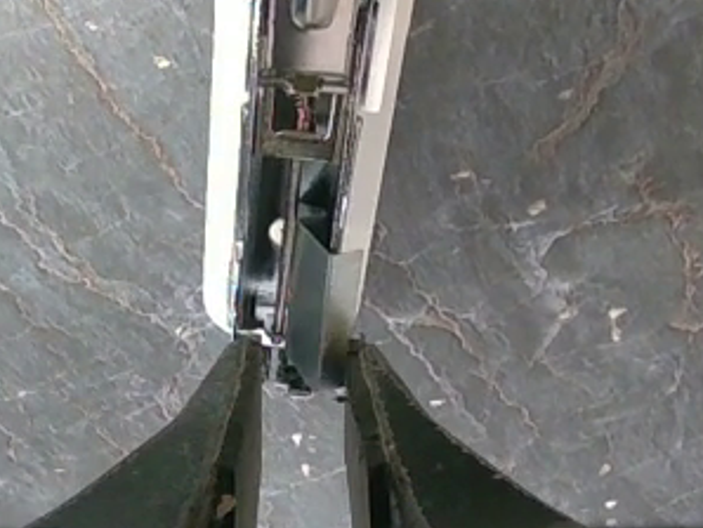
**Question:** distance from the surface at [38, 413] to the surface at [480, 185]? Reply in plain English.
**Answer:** 11.2 centimeters

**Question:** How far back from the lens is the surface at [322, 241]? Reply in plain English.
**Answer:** The depth is 13.8 centimeters.

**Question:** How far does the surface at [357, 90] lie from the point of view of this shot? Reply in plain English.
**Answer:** It's 12.4 centimeters away.

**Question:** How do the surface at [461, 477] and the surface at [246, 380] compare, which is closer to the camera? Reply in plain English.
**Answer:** Pretty sure it's the surface at [461, 477].

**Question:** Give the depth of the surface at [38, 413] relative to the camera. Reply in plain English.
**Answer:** I'd estimate 20.6 centimeters.

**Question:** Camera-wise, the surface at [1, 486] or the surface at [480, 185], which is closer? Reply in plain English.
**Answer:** That's the surface at [480, 185].

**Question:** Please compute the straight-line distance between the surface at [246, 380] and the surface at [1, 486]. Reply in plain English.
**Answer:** About 12.6 centimeters, straight-line.

